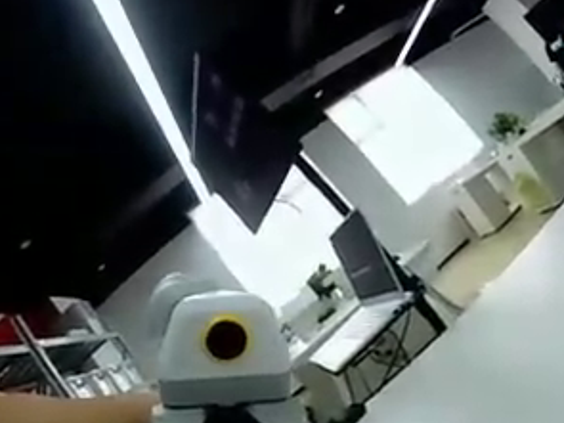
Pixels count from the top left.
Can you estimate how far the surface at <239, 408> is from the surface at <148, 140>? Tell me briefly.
~3.66 m
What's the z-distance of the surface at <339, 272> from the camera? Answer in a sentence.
The surface at <339, 272> sits about 3.27 m away.
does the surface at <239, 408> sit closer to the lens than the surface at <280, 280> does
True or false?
True.
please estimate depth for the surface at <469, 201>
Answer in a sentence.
That's 4.57 m.
